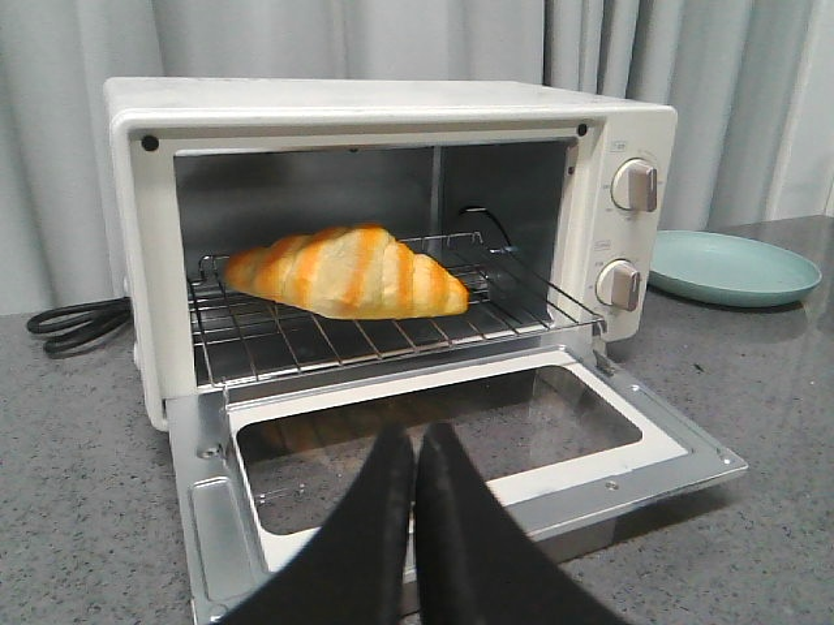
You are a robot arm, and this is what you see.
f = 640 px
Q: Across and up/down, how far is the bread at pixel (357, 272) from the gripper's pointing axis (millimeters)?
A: 31 millimeters left; 51 millimeters down.
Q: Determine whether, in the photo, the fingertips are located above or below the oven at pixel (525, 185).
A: Below.
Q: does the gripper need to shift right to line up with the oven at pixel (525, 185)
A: Yes.
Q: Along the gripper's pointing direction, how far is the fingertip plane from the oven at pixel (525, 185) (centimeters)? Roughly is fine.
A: 39 centimeters.
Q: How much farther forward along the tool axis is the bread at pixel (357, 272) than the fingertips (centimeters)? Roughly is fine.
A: 25 centimeters.
